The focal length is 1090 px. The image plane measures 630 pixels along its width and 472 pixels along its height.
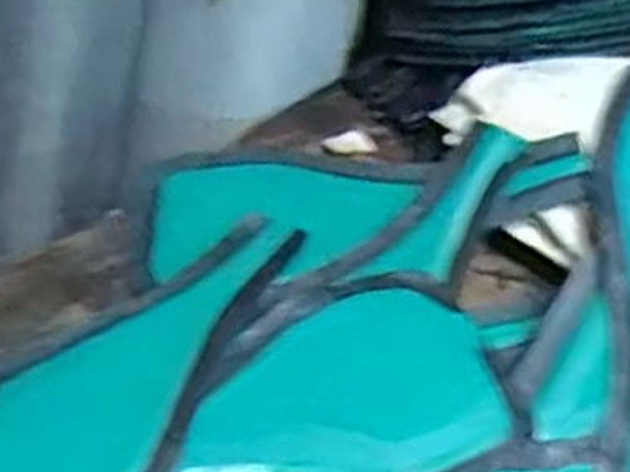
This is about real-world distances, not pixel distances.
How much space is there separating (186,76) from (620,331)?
27.9cm

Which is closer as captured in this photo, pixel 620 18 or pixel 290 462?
pixel 290 462

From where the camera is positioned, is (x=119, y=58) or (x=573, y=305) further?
(x=119, y=58)

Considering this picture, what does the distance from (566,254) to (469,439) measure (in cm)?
11.3

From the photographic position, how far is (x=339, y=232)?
51.9 cm

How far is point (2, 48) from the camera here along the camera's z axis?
22.52 inches

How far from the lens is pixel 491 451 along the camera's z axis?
44.0 centimetres

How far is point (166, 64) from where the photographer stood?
0.599 meters

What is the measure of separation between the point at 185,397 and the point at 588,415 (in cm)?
16.5

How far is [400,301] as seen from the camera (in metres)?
0.472

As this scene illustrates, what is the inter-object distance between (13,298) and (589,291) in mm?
255

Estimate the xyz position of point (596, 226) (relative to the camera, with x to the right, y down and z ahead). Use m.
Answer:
(0.126, -0.004, 0.491)

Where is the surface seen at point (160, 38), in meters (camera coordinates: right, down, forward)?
(-0.083, -0.105, 0.580)

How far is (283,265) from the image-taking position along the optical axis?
504 mm

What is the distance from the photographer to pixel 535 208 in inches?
19.96

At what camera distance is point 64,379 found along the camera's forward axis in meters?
0.444

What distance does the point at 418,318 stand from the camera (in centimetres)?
46.6

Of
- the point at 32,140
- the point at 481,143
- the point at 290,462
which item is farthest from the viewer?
the point at 32,140

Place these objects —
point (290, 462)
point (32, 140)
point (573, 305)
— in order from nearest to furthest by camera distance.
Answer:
point (290, 462)
point (573, 305)
point (32, 140)

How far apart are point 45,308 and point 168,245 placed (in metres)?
0.064

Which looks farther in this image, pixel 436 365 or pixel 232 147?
pixel 232 147

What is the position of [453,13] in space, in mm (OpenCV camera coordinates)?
(71, -114, 562)

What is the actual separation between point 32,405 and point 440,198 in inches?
8.39
